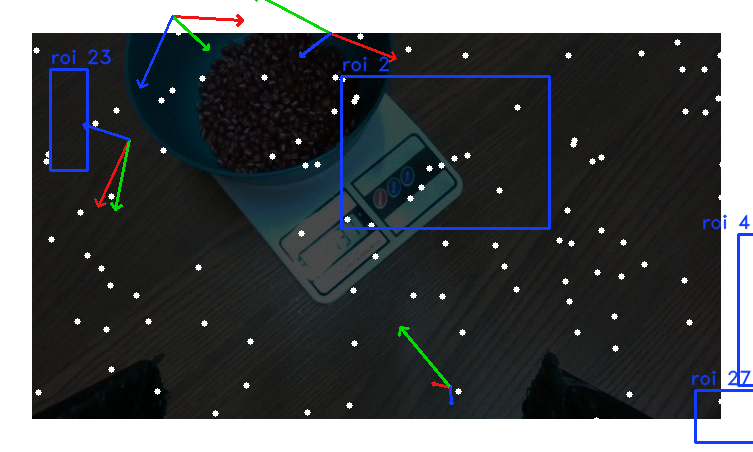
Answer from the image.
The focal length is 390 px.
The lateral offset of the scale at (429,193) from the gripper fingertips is 6.1 centimeters right.
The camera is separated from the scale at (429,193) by 30.7 centimeters.
